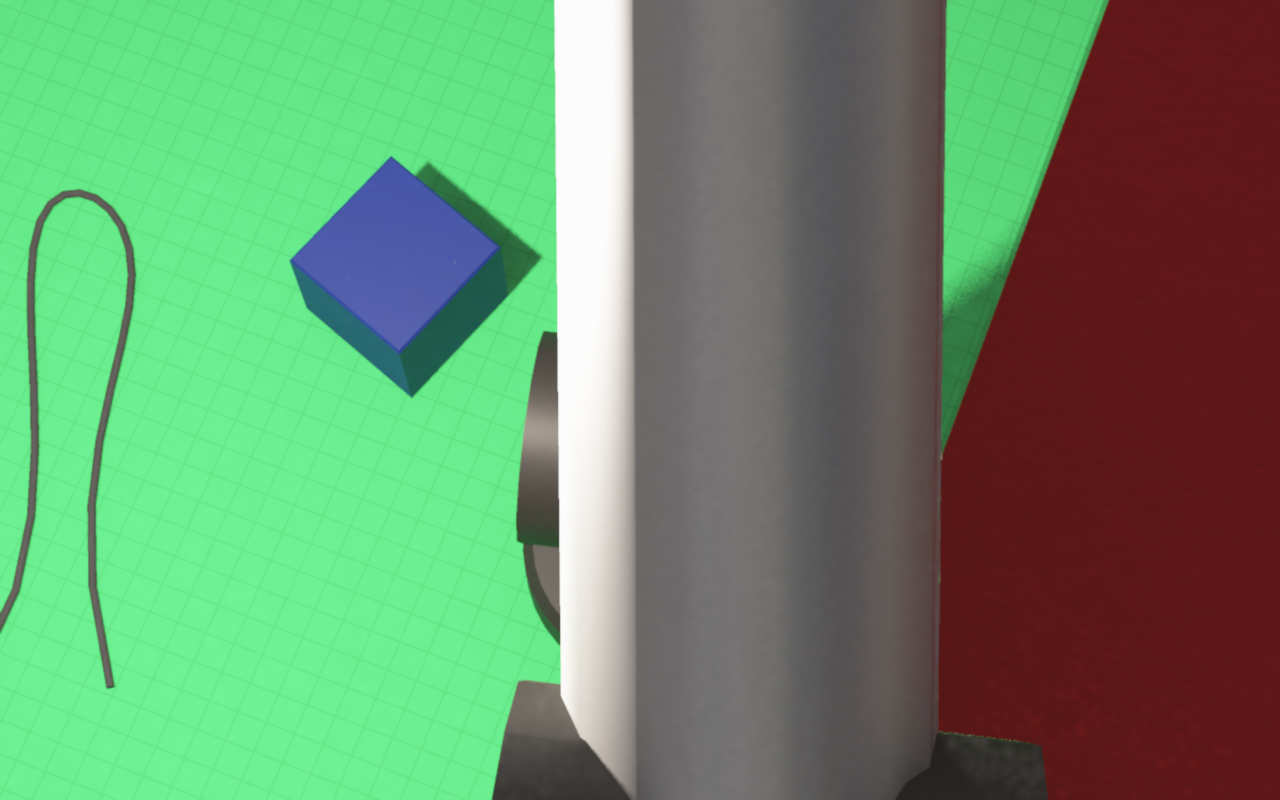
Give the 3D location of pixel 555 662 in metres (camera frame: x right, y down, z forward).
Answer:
(-0.032, 0.100, 1.046)

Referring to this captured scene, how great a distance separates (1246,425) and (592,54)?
1.730m

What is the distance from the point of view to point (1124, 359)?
2.055 meters

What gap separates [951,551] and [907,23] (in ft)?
5.451

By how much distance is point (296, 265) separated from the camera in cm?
103.4

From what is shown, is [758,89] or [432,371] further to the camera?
[432,371]

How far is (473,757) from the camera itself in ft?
3.395

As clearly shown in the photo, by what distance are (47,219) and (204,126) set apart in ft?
0.239

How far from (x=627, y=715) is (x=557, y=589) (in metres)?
0.638

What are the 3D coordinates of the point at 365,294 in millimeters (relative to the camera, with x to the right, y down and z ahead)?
(-103, -40, 1030)

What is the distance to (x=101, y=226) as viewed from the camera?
109.9cm

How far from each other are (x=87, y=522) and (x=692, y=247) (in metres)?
0.732

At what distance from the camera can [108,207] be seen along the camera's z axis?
1098mm

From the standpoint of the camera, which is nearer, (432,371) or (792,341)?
(792,341)

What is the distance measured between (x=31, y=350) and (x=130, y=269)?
0.050 metres

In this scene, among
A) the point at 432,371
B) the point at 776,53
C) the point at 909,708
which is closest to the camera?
the point at 776,53

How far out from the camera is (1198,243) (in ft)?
6.832

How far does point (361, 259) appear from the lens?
1.034m

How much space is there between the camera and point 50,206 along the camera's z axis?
3.605 ft

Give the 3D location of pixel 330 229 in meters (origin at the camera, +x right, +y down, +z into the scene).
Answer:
(-0.117, -0.064, 1.038)

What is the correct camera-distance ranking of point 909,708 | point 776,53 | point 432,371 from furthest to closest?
1. point 432,371
2. point 909,708
3. point 776,53

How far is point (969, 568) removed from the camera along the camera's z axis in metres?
2.008
